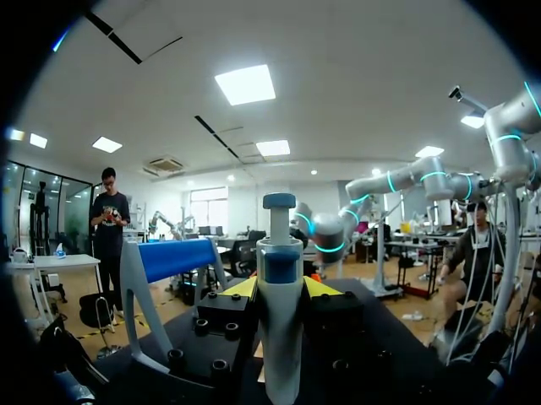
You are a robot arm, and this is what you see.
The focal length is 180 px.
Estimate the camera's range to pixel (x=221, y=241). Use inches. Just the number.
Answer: 214.9
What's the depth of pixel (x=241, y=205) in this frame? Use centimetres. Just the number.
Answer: 580.4
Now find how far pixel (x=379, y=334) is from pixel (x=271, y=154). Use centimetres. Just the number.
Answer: 377.8
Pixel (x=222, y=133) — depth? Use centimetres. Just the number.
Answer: 273.2
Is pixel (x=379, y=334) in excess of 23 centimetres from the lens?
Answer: Yes.
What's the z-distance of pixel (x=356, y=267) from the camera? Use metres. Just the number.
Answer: 3.965
